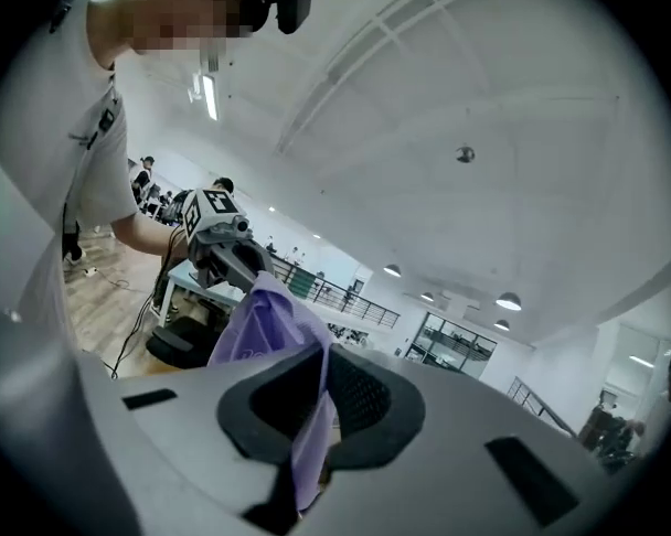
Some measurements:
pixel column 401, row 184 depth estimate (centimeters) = 291
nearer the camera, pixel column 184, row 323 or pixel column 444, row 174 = pixel column 184, row 323
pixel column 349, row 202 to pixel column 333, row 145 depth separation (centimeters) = 154
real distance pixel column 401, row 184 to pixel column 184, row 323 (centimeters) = 373
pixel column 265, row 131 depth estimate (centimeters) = 274
